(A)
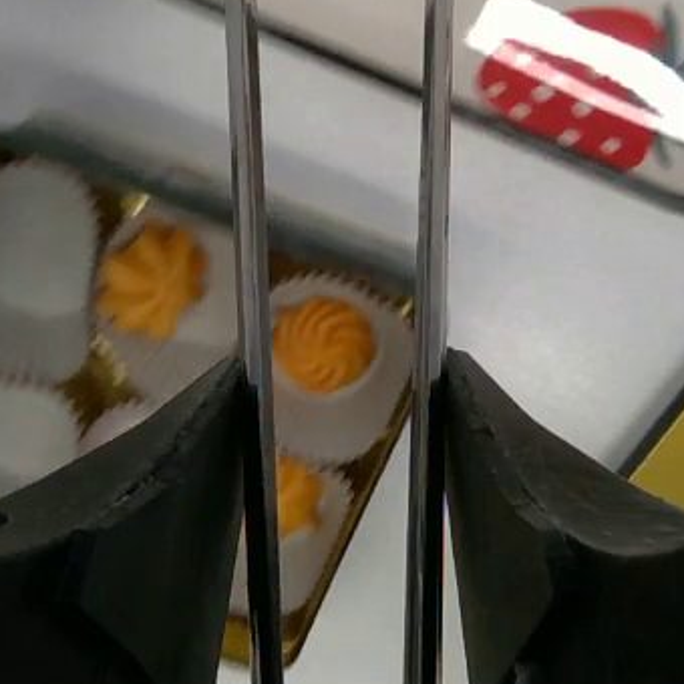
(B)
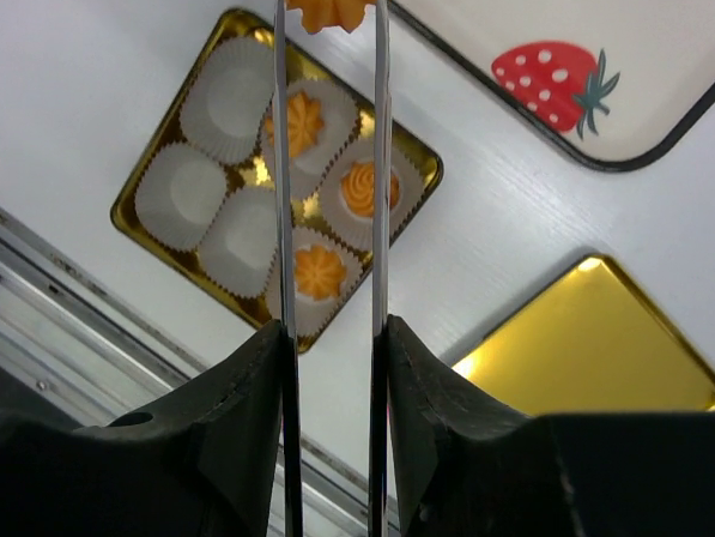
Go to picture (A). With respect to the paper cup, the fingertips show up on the right side of the frame.
